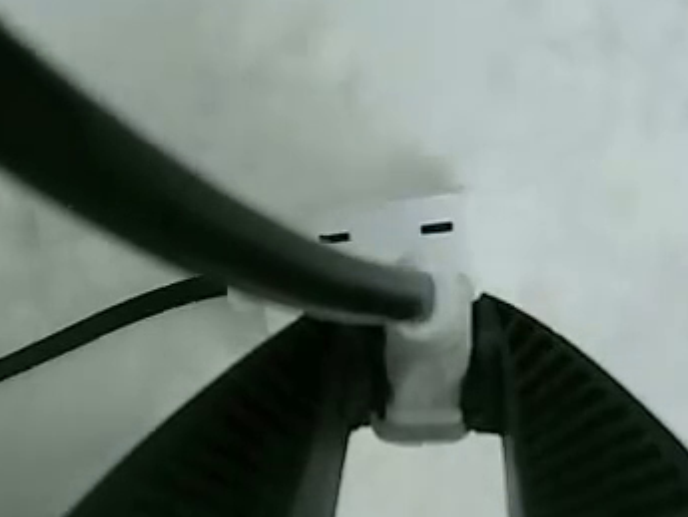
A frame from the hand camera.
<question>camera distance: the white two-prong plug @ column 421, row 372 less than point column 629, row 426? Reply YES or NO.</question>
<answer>NO</answer>
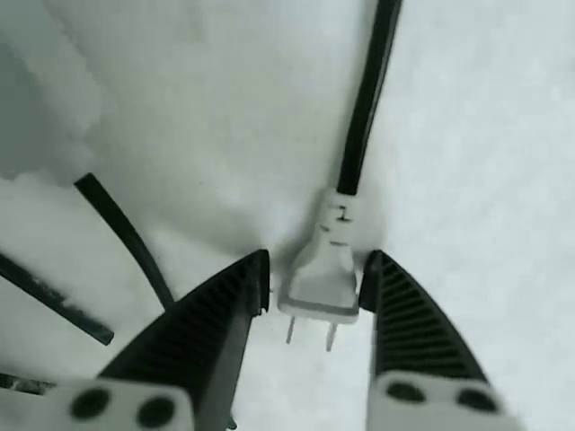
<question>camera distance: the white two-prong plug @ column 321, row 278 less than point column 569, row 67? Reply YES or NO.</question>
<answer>NO</answer>
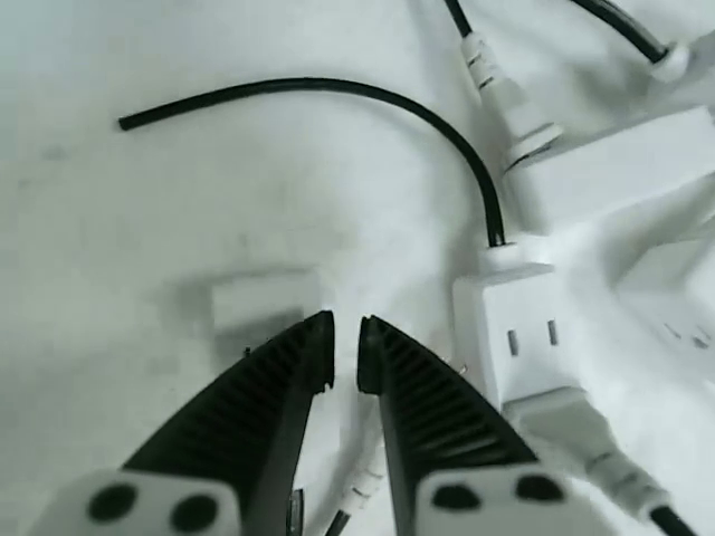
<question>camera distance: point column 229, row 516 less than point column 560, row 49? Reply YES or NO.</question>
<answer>YES</answer>
